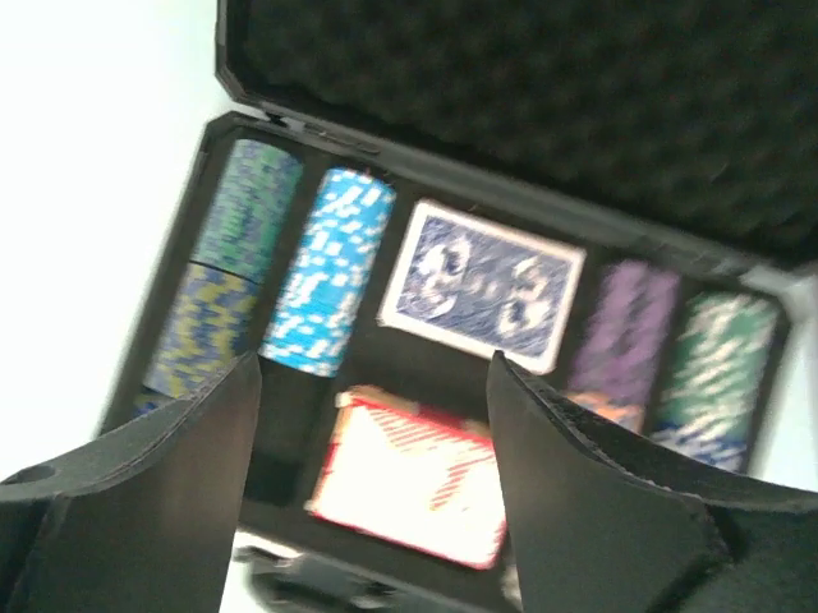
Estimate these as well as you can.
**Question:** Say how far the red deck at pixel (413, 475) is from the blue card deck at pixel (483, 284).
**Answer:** 10.3 cm.

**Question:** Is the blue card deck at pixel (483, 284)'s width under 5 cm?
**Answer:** No.

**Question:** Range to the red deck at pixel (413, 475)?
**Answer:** 27.3 cm.

